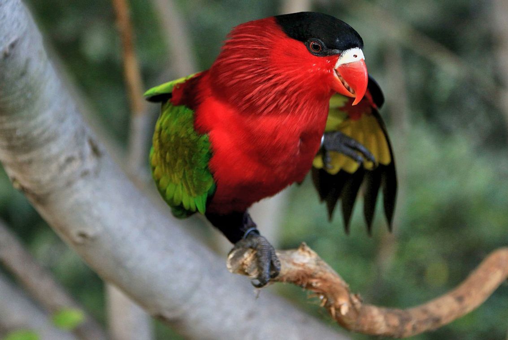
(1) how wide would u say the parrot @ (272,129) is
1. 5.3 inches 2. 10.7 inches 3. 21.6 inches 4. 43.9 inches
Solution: 1
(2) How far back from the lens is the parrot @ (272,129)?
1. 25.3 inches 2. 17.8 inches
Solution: 2
